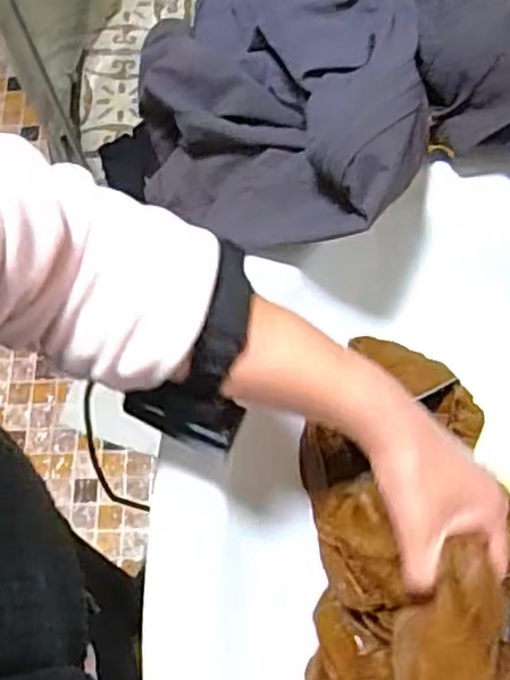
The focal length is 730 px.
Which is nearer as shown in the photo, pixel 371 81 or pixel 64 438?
pixel 371 81

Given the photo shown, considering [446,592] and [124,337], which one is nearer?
[124,337]

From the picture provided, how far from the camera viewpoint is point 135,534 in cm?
142.1

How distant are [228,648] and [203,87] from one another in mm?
452

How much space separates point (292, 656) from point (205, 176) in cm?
41.2

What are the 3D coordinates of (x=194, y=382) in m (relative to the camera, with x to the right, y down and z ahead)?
(-0.034, 0.024, 0.415)

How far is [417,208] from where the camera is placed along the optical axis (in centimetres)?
63.8

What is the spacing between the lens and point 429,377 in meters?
0.609

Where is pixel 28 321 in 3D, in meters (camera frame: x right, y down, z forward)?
(-0.110, -0.009, 0.356)

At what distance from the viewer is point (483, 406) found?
0.669 metres

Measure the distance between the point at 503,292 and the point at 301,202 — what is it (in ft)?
0.650

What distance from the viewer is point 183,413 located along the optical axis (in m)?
0.429

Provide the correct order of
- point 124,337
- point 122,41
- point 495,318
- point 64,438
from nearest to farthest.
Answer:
point 124,337 → point 495,318 → point 64,438 → point 122,41

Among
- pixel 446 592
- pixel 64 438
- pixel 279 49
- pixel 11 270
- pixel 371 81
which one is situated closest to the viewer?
pixel 11 270

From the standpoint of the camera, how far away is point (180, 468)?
0.523 meters

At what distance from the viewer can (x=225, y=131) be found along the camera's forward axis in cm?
62.7

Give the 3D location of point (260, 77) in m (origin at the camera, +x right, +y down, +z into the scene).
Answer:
(0.005, -0.221, 0.613)

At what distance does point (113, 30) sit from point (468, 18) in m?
1.543

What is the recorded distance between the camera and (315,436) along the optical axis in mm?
589

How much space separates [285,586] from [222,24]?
1.540ft

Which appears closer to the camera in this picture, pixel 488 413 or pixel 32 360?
pixel 488 413

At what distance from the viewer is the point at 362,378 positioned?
16.10 inches

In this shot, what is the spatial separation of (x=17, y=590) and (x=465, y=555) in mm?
245
